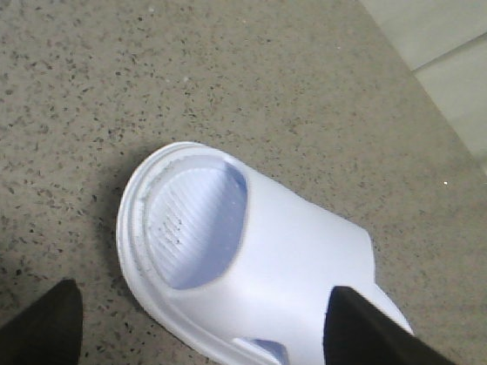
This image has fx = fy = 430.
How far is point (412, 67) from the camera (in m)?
0.503
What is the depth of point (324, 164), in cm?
32.6
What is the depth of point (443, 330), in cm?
38.3
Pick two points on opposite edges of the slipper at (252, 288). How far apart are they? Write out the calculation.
Actual size ≈ 9.1 cm
Endpoints: (213, 359), (302, 198)
Size in the image = √((302 - 213)² + (359 - 198)²) = 184 px
